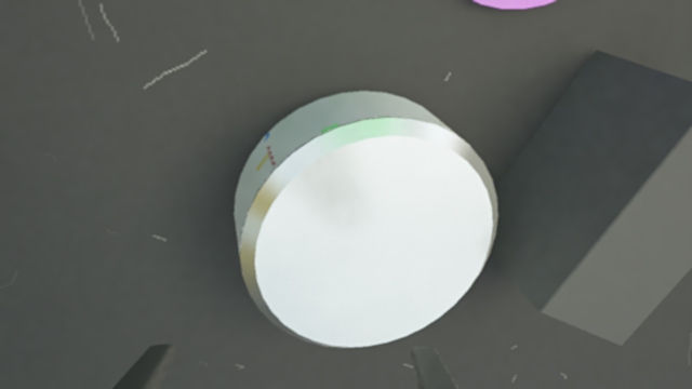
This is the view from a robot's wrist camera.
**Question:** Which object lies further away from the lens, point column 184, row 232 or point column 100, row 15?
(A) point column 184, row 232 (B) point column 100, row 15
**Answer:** (A) point column 184, row 232

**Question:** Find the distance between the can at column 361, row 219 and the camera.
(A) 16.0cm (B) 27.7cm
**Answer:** (A) 16.0cm

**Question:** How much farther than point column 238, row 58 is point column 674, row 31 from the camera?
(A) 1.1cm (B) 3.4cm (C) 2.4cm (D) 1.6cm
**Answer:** (B) 3.4cm

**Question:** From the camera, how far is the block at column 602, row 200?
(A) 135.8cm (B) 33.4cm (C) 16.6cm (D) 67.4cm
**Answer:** (C) 16.6cm

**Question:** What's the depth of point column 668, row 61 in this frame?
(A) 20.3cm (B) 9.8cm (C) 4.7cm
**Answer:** (A) 20.3cm

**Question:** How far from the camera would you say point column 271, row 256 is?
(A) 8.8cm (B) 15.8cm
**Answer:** (B) 15.8cm

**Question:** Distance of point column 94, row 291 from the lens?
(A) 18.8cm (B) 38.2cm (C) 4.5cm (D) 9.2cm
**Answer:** (A) 18.8cm

